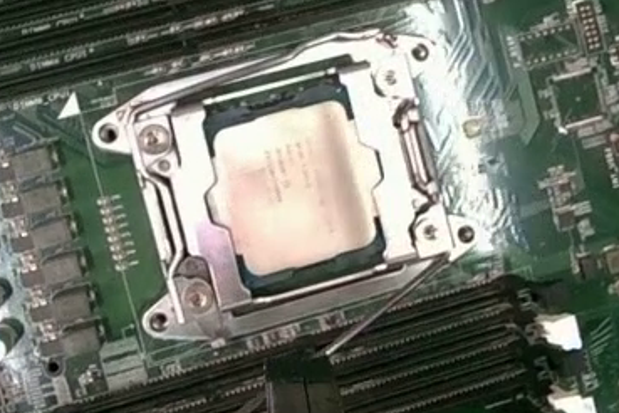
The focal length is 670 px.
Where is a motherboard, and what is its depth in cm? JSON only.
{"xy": [64, 173], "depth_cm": 18.9}
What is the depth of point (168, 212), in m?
0.187
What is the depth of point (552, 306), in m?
0.184
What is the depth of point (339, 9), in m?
0.194
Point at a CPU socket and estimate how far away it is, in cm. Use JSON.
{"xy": [287, 167], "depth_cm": 18.7}
